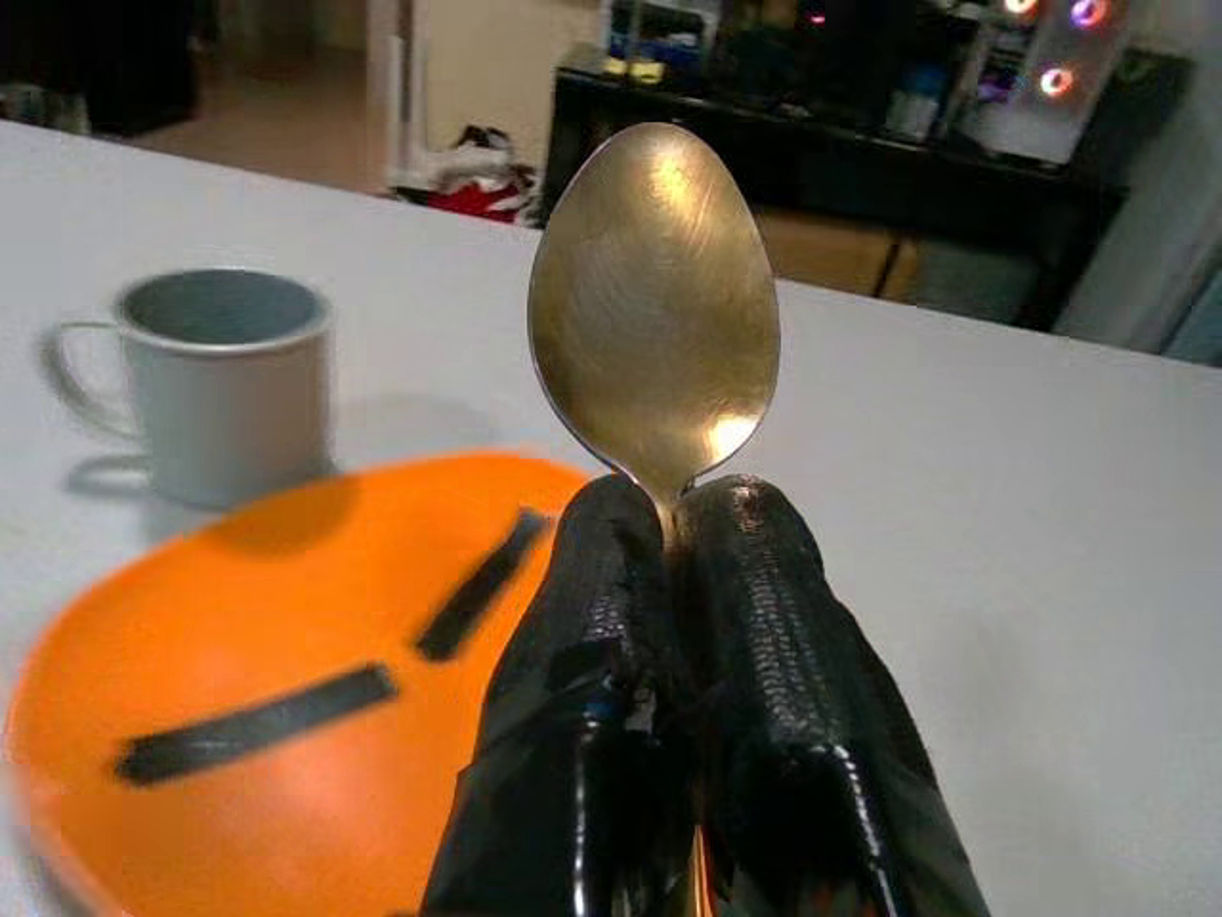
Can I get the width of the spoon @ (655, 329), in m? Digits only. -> 0.05
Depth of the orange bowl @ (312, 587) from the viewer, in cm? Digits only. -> 29
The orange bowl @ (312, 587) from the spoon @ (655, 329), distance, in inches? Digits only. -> 9
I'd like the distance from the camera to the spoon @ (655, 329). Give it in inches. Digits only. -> 5
